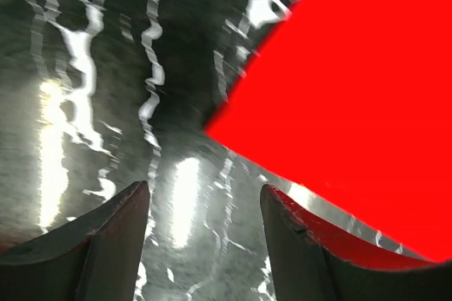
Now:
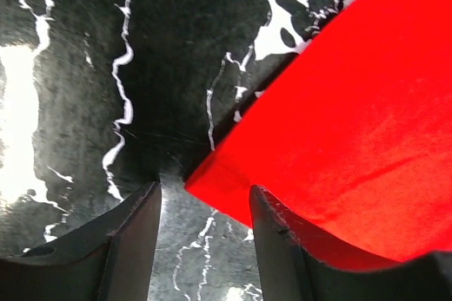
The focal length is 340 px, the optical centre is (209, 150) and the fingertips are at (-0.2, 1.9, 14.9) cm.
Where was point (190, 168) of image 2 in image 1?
[208, 116]
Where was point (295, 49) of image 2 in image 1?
[282, 17]
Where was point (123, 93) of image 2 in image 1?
[155, 59]
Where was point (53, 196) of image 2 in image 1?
[106, 145]
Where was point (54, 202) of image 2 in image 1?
[107, 150]
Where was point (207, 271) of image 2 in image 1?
[230, 209]
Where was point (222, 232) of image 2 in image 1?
[241, 173]
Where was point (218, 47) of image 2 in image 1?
[222, 18]
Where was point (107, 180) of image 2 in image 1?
[143, 130]
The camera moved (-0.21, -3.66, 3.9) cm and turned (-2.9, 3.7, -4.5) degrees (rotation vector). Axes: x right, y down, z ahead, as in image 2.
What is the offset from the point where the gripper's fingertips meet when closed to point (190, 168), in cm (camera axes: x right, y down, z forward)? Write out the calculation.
In image 1: (208, 116)
Lens distortion: small
With the camera's turn undone = (208, 116) rotated by (2.9, -3.7, 4.5) degrees = (189, 98)
Parallax in y = 98 − 168 = -70 px
Pixels from centre = 98 − 150 = -52 px
Depth = (focal length × move down − pixels from centre × move ahead) ÷ parallax = (340 × (-3.66) − (-52) × 3.9) ÷ (-70) = (-1244.4 − (-202.8)) ÷ (-70) = -1041.6 ÷ (-70) = 14.9 cm
Right of the camera = (x − centre x) × depth ÷ focal length = (190 − 209) × 14.9 ÷ 340 = -0.8 cm
Down from the camera = (y − centre y) × depth ÷ focal length = (168 − 150) × 14.9 ÷ 340 = 0.8 cm
Offset = (right, down, depth) − fingertips = (-0.8, 0.8, 14.9) − (-0.2, 1.9, 14.9) = (-0.6, -1.1, 0.0) cm
Between the fingers? maybe
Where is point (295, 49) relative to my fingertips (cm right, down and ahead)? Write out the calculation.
In image 1: (282, 17)
Lens distortion: small
With the camera's turn undone = (282, 17) rotated by (2.9, -3.7, 4.5) degrees = (272, 4)
Parallax in y = 4 − 49 = -45 px
Pixels from centre = 4 − 150 = -146 px
Depth = (focal length × move down − pixels from centre × move ahead) ÷ parallax = (340 × (-3.66) − (-146) × 3.9) ÷ (-45) = (-1244.4 − (-569.4)) ÷ (-45) = -675 ÷ (-45) = 15.0 cm
Right of the camera = (x − centre x) × depth ÷ focal length = (295 − 209) × 15.0 ÷ 340 = 3.8 cm
Down from the camera = (y − centre y) × depth ÷ focal length = (49 − 150) × 15.0 ÷ 340 = -4.5 cm
Offset = (right, down, depth) − fingertips = (3.8, -4.5, 15.0) − (-0.2, 1.9, 14.9) = (4.0, -6.4, 0.1) cm
Between the fingers? no
